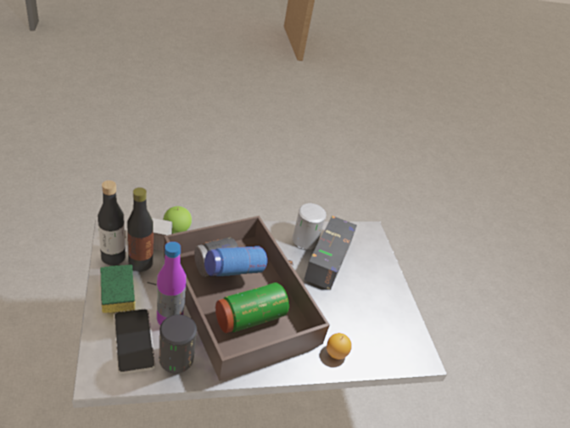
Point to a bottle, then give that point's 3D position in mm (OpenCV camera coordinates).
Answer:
(111, 227), at (-400, 31, 1240)

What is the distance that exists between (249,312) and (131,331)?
0.864 feet

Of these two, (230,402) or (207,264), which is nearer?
(207,264)

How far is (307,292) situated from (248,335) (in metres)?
0.169

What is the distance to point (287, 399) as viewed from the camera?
1.821 meters

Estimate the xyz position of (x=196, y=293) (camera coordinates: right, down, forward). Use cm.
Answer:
(-21.4, 19.2, 129.7)

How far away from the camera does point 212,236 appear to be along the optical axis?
1.397m

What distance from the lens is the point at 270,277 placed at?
4.513 feet

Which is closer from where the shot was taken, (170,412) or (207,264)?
(207,264)

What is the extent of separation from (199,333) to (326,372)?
0.967ft

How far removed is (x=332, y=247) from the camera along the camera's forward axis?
1398 mm

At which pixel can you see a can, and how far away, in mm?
(176, 343), 1062 mm

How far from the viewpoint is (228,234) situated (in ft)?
4.666

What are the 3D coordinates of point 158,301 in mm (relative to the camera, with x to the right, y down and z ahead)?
(-276, 192, 1171)

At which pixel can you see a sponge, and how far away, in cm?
[117, 289], 122.8 cm

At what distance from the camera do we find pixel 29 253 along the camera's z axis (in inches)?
83.02

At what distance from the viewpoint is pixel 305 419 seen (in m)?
1.779

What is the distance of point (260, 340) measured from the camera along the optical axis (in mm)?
1225

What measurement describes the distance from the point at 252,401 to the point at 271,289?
72.1 cm
